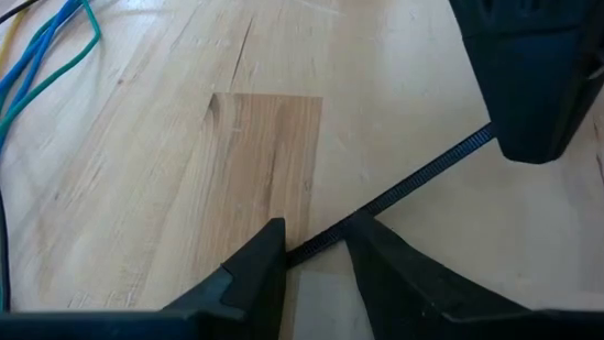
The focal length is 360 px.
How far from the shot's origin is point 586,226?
112mm

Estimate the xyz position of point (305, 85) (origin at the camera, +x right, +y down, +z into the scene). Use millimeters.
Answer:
(1, -35, 148)

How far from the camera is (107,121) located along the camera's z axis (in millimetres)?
146

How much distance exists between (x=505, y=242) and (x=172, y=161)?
0.384 ft

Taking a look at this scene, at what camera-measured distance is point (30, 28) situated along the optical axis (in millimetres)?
184

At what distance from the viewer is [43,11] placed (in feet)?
0.624

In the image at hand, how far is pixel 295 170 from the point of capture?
12.9 centimetres

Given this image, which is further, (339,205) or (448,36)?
(448,36)

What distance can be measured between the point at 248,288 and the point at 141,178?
85 mm

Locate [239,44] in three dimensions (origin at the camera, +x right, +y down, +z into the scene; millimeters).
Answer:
(-30, -59, 166)

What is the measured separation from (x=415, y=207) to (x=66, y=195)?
126 millimetres

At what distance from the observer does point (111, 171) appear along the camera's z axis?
0.133 m

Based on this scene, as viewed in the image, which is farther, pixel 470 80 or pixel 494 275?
pixel 470 80

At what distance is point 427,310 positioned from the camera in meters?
0.062

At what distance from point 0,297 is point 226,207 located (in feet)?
0.255

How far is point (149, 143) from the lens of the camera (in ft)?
0.454

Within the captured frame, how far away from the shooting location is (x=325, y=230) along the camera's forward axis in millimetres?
117

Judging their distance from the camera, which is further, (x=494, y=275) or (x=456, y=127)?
(x=456, y=127)

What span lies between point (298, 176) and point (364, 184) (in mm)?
23

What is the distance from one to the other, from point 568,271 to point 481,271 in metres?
0.024

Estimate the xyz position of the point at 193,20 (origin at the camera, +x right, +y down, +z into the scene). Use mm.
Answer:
(-56, -77, 181)
